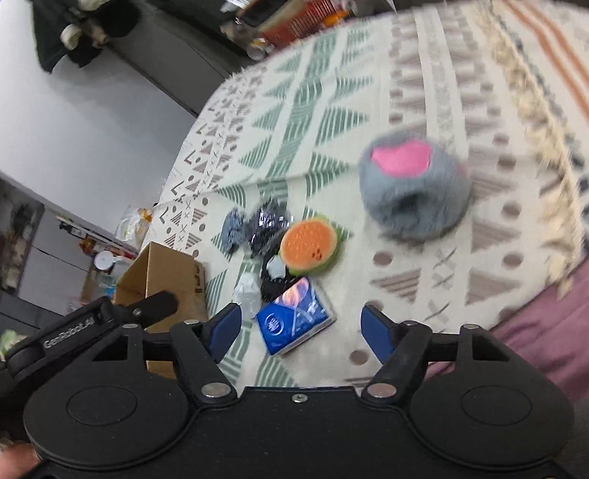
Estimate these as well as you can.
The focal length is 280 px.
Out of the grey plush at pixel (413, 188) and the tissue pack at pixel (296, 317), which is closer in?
the grey plush
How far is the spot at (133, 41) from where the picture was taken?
approximately 40.7 inches
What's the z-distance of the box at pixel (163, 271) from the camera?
approximately 13.3 inches
